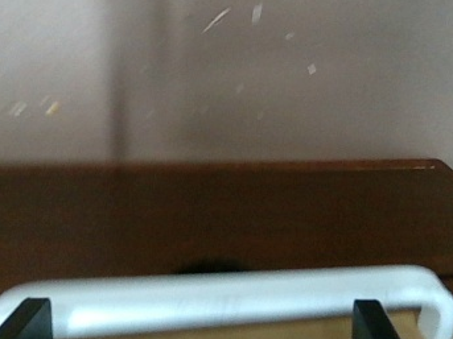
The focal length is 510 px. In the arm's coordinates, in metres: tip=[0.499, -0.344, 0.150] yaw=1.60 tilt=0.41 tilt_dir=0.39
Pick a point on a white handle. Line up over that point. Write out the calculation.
White handle: pixel (218, 300)
Going straight down, the gripper lands at: (202, 313)
Gap right in the picture ~ 0.005 m
Gap up in the picture ~ 0.003 m
Picture right, in the arm's axes = (cos(yaw), sin(yaw)) = (cos(1.60), sin(1.60)) = (-0.029, 1.000)
Picture up, in the arm's axes = (-sin(yaw), cos(yaw)) = (-1.000, -0.029)
Move = gap right * picture right + gap up * picture up = 0.005 * (-0.029, 1.000) + 0.003 * (-1.000, -0.029) = (-0.003, 0.005) m
Target = tip + move = (0.499, -0.344) + (-0.003, 0.005) = (0.496, -0.339) m
Distance to move = sqrt((-0.003)**2 + 0.005**2) = 0.006 m
Lined up before moving (within 0.02 m)? 0.006 < 0.02, so yes
